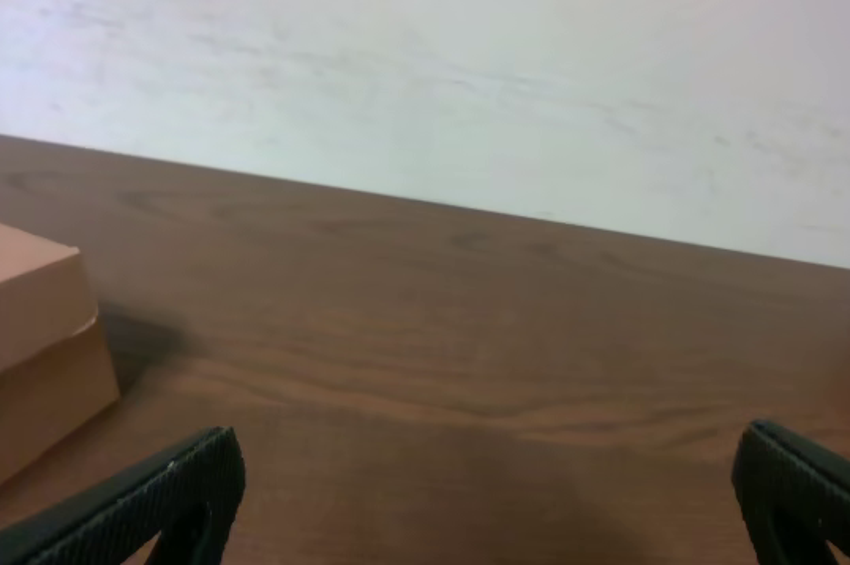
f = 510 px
| the box at pixel (49, 373) L/R of the fingertips | left |
| forward distance from the jaw tips along the gripper's pointing direction to the box at pixel (49, 373) | 5.2 inches |
